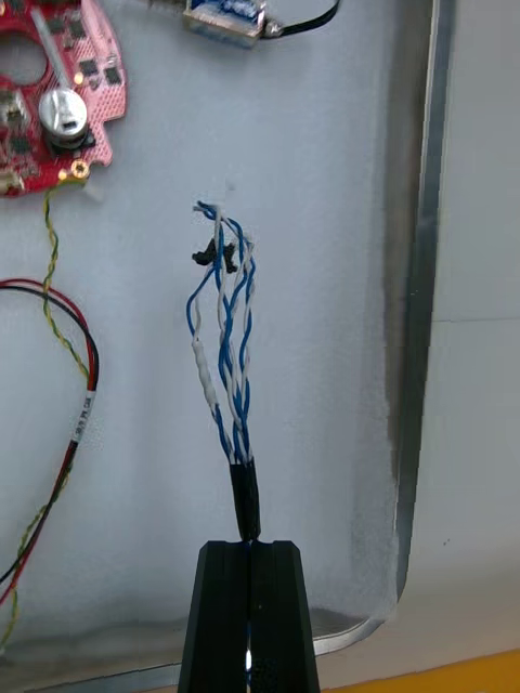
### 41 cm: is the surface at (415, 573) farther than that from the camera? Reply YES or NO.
NO

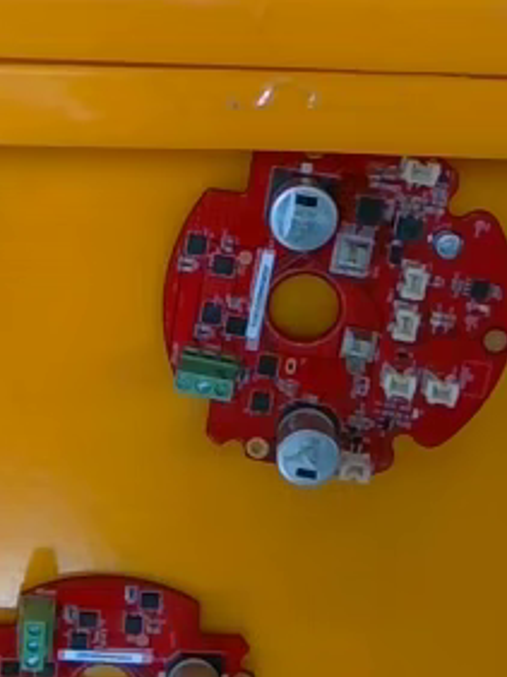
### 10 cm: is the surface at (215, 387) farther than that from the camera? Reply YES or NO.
YES

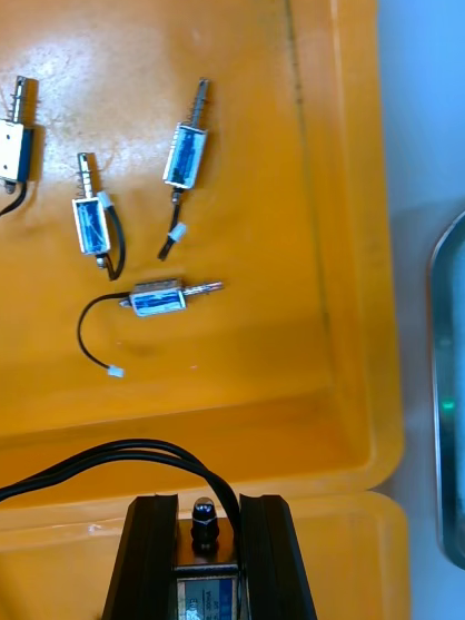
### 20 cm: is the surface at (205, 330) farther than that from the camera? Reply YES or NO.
YES

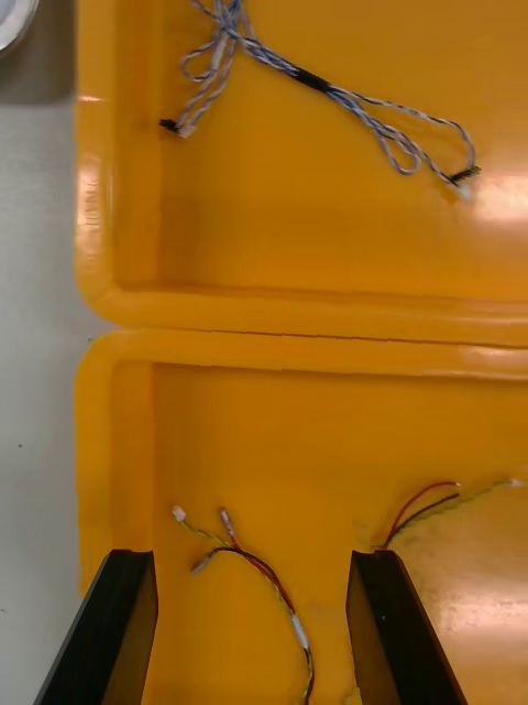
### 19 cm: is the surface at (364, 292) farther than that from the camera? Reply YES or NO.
YES

